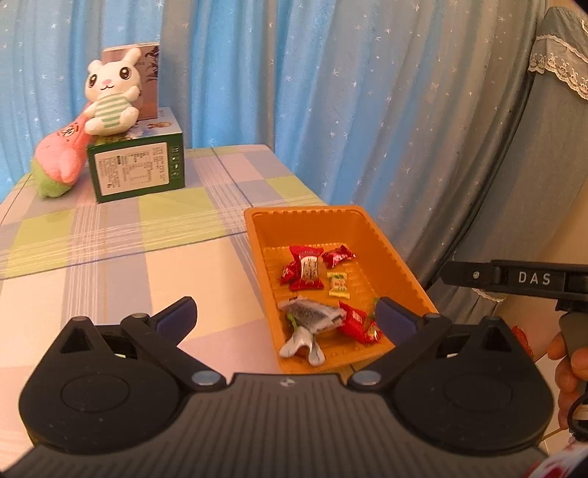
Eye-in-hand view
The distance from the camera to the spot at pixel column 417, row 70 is 75.1 cm.
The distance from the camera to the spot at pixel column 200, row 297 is 36.3 cm.
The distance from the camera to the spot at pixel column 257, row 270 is 33.4 cm.
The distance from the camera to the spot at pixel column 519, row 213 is 78.5 cm.
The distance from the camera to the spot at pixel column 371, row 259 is 43.2 cm.
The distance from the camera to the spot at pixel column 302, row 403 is 5.2 cm.
